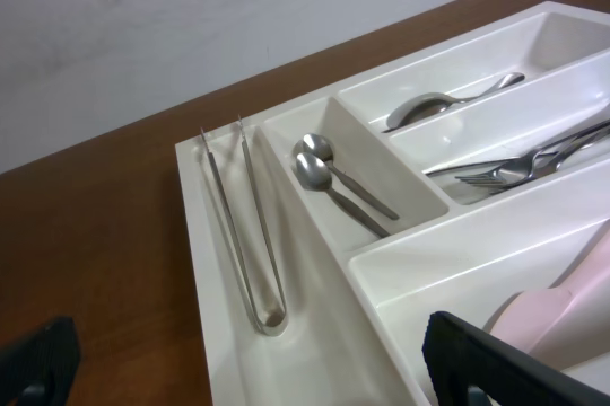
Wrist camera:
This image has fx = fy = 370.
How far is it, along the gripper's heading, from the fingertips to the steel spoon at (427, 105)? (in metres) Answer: I'd say 0.320m.
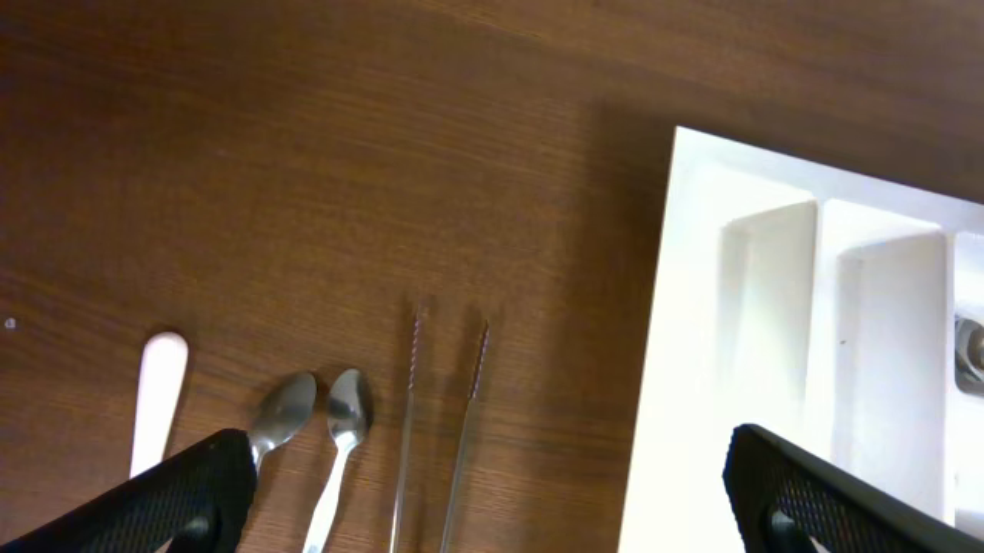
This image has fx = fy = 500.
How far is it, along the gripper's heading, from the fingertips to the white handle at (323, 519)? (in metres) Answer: I'd say 0.111m.
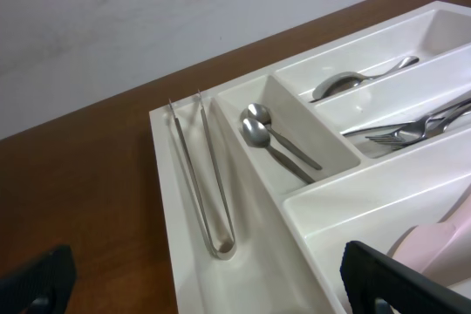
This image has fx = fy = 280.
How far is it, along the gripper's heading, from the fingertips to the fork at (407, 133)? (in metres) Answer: I'd say 0.210m.
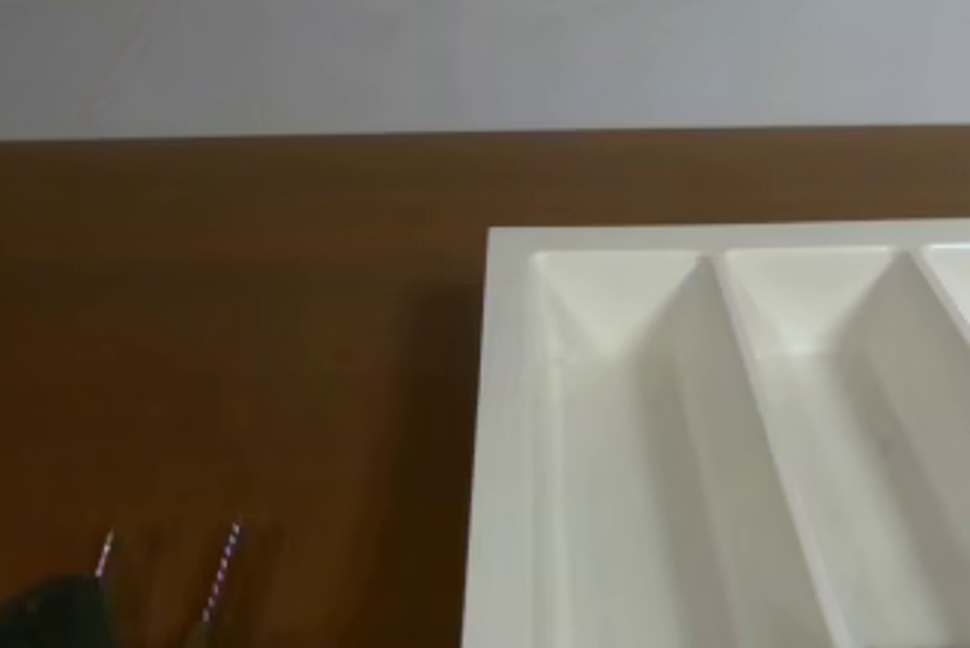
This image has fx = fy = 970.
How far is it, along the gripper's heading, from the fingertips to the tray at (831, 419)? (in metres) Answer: I'd say 0.242m.
